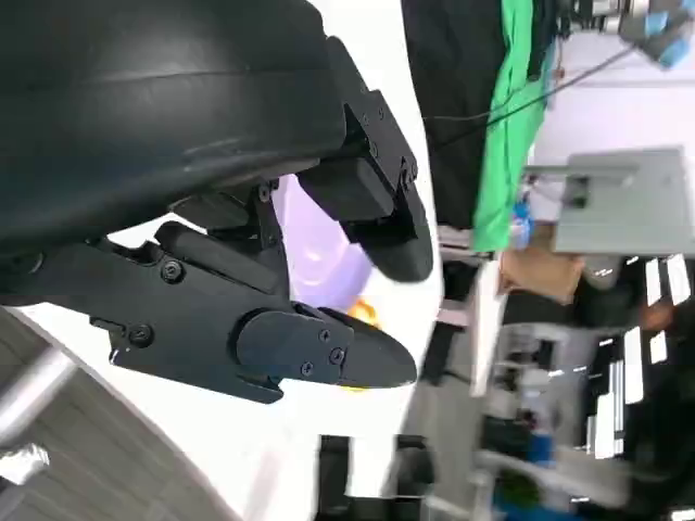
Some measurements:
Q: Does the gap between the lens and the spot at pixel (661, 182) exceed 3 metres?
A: no
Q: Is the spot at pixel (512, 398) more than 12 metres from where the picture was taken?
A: no
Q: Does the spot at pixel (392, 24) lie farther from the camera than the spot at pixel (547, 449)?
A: no
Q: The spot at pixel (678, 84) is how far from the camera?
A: 1.82 metres
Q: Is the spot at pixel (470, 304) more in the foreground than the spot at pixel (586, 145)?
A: yes
